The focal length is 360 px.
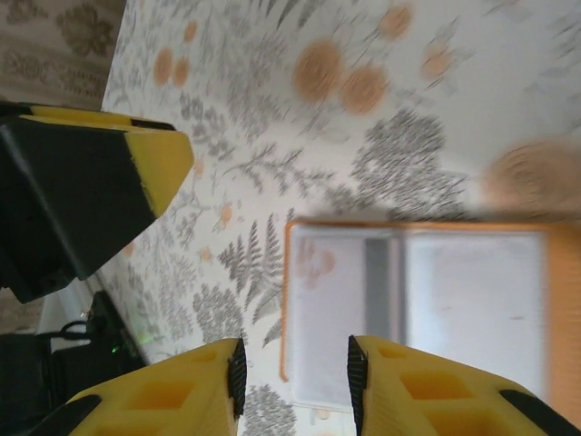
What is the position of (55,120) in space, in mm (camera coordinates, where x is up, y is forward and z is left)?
(37, 132, 90)

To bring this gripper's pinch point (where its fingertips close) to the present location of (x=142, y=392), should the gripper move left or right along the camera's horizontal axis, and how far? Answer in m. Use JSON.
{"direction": "left", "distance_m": 0.030}

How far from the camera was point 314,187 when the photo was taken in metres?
0.230

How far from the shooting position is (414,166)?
186mm

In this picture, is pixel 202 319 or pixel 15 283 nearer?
pixel 15 283

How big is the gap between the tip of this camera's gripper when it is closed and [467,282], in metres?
0.097

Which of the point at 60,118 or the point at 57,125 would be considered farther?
the point at 60,118

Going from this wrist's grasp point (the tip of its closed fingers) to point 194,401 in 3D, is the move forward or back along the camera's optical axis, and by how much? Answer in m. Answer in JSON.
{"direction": "back", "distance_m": 0.033}

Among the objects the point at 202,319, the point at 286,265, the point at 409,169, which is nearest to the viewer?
the point at 409,169

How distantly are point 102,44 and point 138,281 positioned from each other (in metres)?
0.355

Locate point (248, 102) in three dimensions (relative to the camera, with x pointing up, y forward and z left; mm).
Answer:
(91, 278, 35)

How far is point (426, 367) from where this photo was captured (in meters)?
0.071

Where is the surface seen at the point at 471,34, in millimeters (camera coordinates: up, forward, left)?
(88, 169, -86)

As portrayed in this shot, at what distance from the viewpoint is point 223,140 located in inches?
11.70

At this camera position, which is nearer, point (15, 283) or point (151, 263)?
point (15, 283)

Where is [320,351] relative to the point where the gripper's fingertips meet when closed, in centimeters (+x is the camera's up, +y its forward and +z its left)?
(-3.9, 10.4, -1.4)

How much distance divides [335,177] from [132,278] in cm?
29.3

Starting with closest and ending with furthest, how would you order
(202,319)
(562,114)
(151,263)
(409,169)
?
1. (562,114)
2. (409,169)
3. (202,319)
4. (151,263)

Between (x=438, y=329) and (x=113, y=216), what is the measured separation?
0.478ft

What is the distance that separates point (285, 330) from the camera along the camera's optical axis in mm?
243

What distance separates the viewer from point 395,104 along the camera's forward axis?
0.195 metres

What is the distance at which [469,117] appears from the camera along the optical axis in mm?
169

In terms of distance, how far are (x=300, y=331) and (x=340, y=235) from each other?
0.061m

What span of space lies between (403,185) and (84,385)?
356mm

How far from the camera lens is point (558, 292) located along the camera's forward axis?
5.22 inches

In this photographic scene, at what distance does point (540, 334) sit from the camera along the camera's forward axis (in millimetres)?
133

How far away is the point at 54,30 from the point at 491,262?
576 mm
